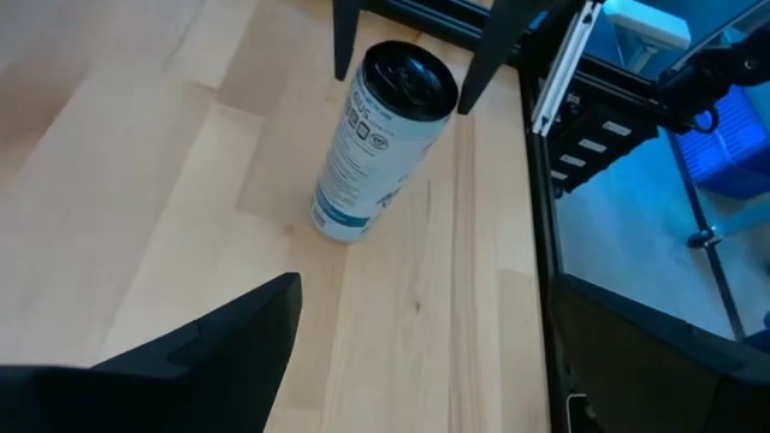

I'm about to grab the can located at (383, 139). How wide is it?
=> Around 5.2 cm
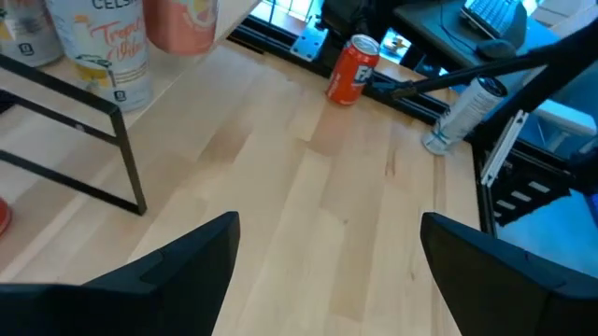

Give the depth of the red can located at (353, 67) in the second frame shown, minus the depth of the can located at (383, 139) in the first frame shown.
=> 30.7 cm
